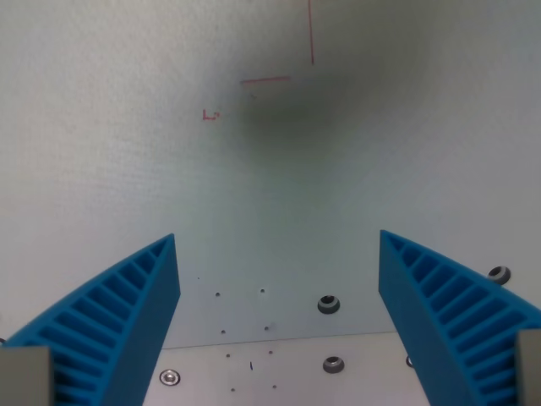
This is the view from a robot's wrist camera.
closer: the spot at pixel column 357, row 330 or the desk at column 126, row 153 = the desk at column 126, row 153
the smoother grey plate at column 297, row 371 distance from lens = 62 cm
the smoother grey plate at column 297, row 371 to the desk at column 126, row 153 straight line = 33 cm
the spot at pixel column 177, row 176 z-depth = 50 cm
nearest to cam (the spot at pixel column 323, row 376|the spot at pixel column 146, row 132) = the spot at pixel column 146, row 132
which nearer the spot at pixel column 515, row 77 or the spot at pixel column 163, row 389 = the spot at pixel column 515, row 77
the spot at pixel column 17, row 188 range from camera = 50 cm
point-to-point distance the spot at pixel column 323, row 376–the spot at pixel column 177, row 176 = 31 cm
